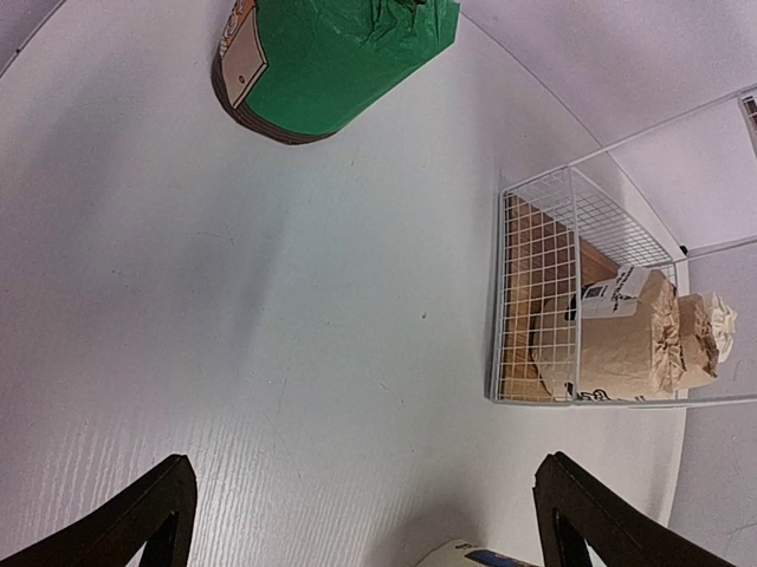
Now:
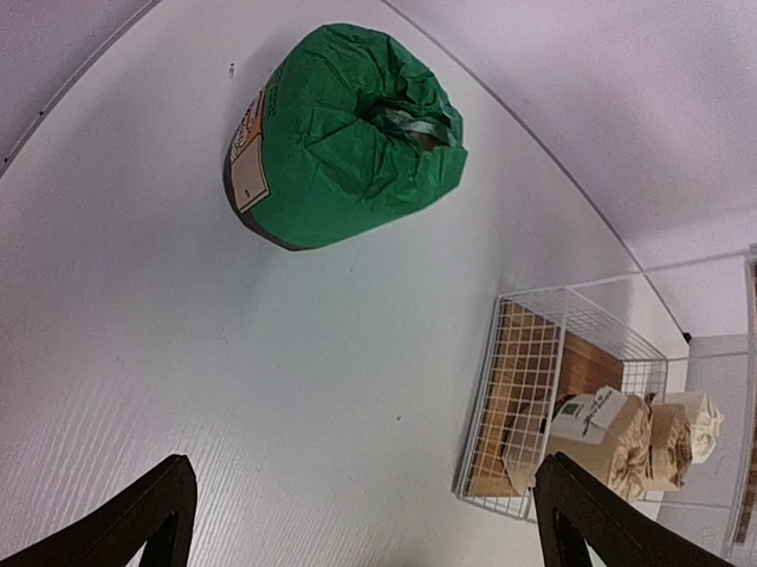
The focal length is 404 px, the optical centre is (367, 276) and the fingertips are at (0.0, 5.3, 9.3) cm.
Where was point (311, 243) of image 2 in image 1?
[313, 127]
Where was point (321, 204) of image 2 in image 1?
[324, 55]
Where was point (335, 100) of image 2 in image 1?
out of view
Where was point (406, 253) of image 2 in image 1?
[404, 148]
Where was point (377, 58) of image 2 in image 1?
out of view
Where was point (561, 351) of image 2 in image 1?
[577, 239]
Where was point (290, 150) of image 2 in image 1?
[290, 3]
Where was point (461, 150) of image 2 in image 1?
[453, 3]
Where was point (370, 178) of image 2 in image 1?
[371, 26]
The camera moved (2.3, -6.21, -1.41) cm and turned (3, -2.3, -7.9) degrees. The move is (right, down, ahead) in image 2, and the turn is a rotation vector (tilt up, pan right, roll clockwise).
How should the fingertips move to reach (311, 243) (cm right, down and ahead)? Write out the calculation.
Match in image 1: (313, 127)
Lens distortion: too large to triangulate
Depth ≈ 25.8 cm
Right of the camera = (x - centre x) · depth / focal length = (311 - 367) · 25.8 / 404 = -3.6 cm
Down from the camera = (y - centre y) · depth / focal length = (243 - 276) · 25.8 / 404 = -2.1 cm
From the fingertips = (right, down, depth) - fingertips = (-3.6, -2.1, 25.8) - (0.0, 5.3, 9.3) = (-3.6, -7.4, 16.5) cm
Between the fingers? no
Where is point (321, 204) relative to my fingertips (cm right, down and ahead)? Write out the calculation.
Match in image 1: (324, 55)
Lens distortion: too large to triangulate
Depth ≈ 19.3 cm
Right of the camera = (x - centre x) · depth / focal length = (321 - 367) · 19.3 / 404 = -2.2 cm
Down from the camera = (y - centre y) · depth / focal length = (204 - 276) · 19.3 / 404 = -3.4 cm
From the fingertips = (right, down, depth) - fingertips = (-2.2, -3.4, 19.3) - (0.0, 5.3, 9.3) = (-2.2, -8.7, 10.0) cm
Between the fingers? no
